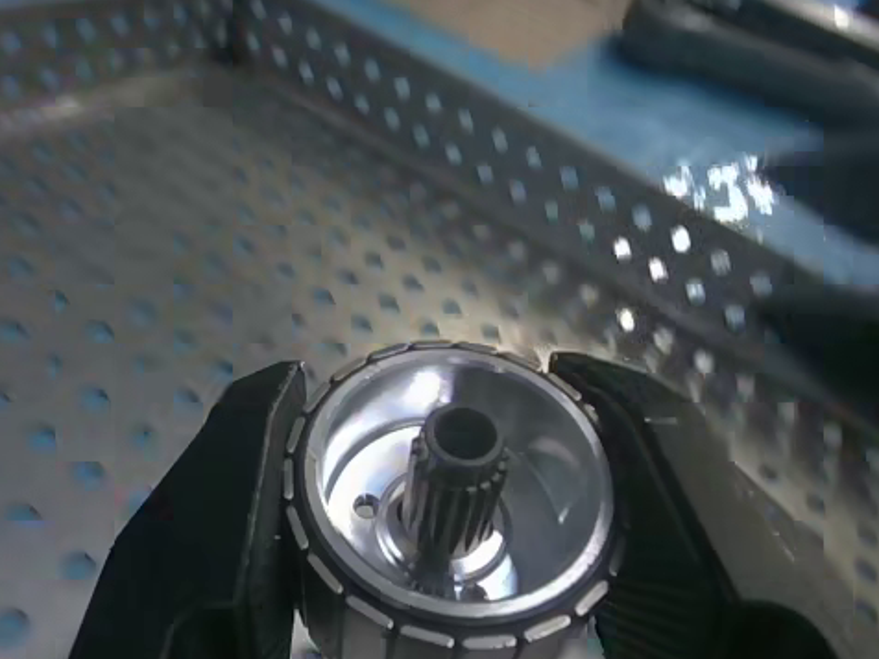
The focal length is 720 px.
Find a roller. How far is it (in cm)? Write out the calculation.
Pixel: (451, 515)
Opposite edges: (290, 529), (617, 529)
Span in the image = 617 − 290 = 327 px
Actual span ≈ 3.4 cm
Depth = focal length × actual span / span in the image = 720 × 3.4 / 327 = 7.5 cm
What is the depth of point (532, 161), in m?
0.27
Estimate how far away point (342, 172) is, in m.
0.27
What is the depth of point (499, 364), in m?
0.09
